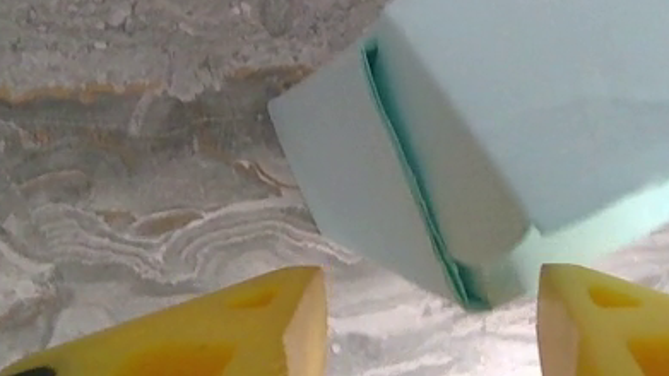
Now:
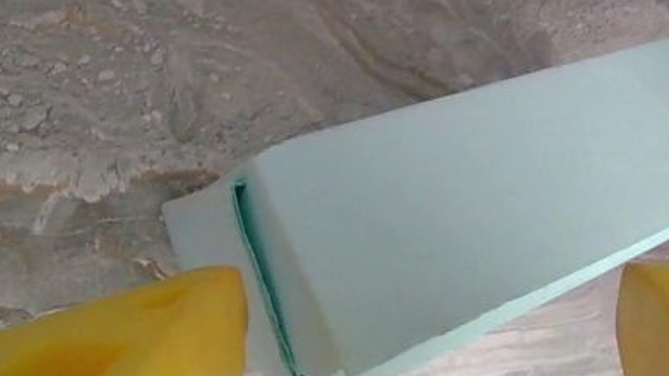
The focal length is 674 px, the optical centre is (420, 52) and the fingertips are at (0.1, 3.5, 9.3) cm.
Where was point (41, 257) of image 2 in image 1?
[140, 159]
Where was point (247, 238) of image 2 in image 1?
[384, 111]
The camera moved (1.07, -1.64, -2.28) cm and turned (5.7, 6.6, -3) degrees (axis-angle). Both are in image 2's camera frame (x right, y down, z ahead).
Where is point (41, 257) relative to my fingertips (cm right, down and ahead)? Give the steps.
Match in image 1: (140, 159)
Lens distortion: small
Without the rotation = (140, 159) rotated by (-5.7, -6.6, 3) degrees = (29, 219)
Disparity in y = 219 - 257 = -38 px
Pixels from centre = 219 - 52 = 167 px
Depth = (focal length × move down - pixels from centre × move ahead) / disparity = (674 × (-1.64) - 167 × (-2.28)) / (-38) = (-1105.36 - (-380.76)) / (-38) = -724.6 / (-38) = 19.1 cm
Right of the camera = (x - centre x) × depth / focal length = (41 - 420) × 19.1 / 674 = -10.7 cm
Down from the camera = (y - centre y) × depth / focal length = (257 - 52) × 19.1 / 674 = 5.8 cm
From the fingertips = (right, down, depth) - fingertips = (-10.7, 5.8, 19.1) - (0.1, 3.5, 9.3) = (-10.8, 2.3, 9.8) cm
Between the fingers? no
